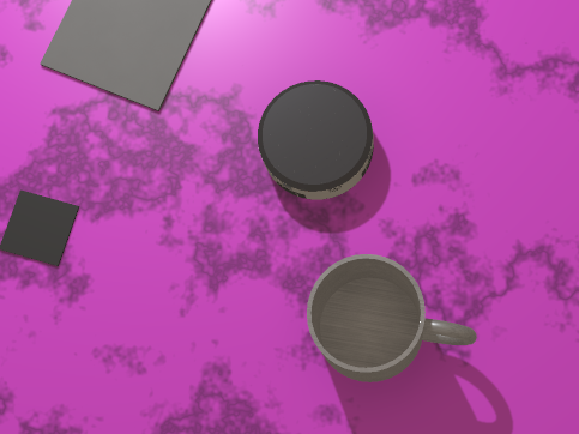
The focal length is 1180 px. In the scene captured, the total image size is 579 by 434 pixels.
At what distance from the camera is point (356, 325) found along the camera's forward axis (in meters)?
0.859

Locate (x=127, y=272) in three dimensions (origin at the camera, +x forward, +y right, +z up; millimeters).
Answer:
(889, -120, -41)

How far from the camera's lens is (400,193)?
0.881m

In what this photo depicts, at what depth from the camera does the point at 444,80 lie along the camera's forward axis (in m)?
0.897

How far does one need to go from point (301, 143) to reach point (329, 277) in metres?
0.113

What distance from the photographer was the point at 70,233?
0.899 metres

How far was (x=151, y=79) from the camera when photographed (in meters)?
0.916

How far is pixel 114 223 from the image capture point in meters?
0.898

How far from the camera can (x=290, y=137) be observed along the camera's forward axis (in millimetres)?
862

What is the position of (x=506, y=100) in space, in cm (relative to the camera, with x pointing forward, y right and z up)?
(88.9, 16.5, 8.9)

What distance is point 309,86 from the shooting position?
86.9 cm

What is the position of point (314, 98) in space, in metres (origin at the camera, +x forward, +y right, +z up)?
(0.867, 0.018, 0.087)

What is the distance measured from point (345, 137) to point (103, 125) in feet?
0.633

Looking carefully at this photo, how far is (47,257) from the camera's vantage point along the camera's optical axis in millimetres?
895
